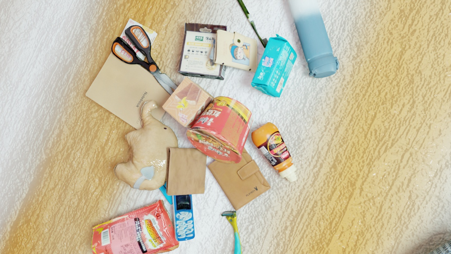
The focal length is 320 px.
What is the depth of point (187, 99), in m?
0.754
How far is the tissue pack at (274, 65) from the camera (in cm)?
75.1
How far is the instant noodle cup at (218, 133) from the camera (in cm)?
74.5
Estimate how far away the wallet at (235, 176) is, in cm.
78.5
